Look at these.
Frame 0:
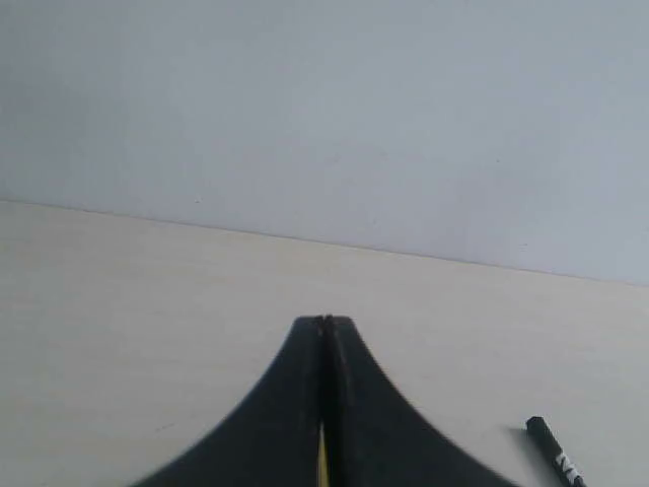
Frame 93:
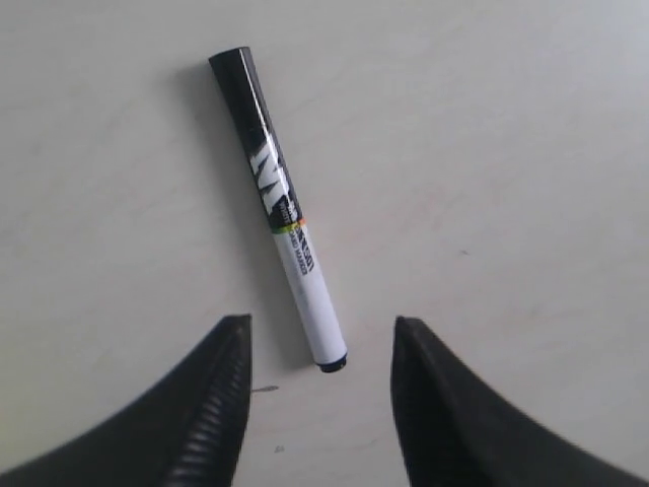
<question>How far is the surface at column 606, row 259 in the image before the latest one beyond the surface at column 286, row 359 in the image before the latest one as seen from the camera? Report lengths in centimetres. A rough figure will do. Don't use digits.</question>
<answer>sixty-nine centimetres</answer>
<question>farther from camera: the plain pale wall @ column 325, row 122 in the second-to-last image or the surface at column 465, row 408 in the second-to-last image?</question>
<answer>the plain pale wall @ column 325, row 122 in the second-to-last image</answer>
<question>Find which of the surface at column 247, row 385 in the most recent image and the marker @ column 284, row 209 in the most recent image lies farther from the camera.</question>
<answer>the marker @ column 284, row 209 in the most recent image</answer>
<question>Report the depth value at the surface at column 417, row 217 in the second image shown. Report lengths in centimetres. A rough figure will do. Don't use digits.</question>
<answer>twenty-four centimetres</answer>
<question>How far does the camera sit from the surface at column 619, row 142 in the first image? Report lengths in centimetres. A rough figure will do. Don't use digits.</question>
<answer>sixty-nine centimetres</answer>
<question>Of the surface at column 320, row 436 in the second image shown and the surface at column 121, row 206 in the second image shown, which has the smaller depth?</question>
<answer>the surface at column 121, row 206 in the second image shown</answer>
